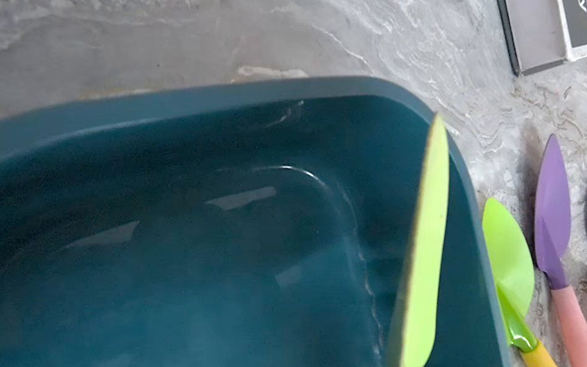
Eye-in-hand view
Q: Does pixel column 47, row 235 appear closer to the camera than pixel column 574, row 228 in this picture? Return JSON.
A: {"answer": true}
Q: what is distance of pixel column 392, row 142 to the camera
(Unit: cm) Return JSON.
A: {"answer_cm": 14.7}
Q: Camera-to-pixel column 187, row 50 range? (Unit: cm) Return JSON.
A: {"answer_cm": 16.6}
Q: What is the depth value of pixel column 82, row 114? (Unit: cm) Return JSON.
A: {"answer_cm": 8.9}
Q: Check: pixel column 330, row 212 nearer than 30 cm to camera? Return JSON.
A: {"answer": true}
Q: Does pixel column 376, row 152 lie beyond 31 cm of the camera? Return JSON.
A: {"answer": false}
